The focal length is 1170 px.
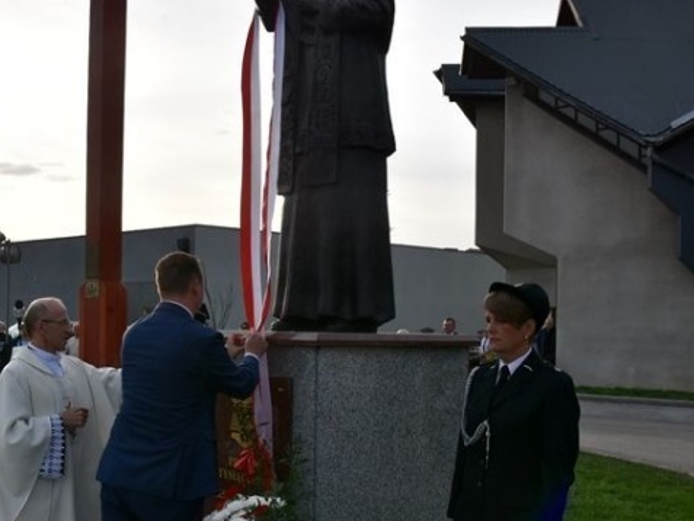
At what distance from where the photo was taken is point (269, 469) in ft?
19.0

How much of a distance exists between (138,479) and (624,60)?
28437 millimetres

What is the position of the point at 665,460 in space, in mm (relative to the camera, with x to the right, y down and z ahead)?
(4374, 2760, 16561)

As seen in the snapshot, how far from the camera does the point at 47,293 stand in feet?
134

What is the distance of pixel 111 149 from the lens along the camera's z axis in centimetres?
723

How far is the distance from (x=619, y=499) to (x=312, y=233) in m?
6.86

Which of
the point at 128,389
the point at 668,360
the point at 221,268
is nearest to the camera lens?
the point at 128,389

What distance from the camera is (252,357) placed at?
225 inches

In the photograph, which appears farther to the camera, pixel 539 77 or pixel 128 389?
pixel 539 77

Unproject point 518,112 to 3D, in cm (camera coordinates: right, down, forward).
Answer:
(449, -389, 3123)

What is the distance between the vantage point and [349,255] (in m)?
6.61

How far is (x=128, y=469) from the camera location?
17.5 feet

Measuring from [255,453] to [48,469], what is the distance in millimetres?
1183

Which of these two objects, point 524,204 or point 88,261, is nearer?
point 88,261

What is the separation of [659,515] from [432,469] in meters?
5.84

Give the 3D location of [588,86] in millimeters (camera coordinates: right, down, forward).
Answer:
(6163, -4462, 30586)

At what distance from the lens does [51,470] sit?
613 cm

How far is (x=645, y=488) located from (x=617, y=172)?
1743cm

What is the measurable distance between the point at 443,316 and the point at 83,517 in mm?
40069

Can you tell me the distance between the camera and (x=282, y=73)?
670 centimetres

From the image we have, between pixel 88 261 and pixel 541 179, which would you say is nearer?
pixel 88 261

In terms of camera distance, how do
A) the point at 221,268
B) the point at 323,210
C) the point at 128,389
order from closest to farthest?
the point at 128,389, the point at 323,210, the point at 221,268

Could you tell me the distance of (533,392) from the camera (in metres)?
5.03
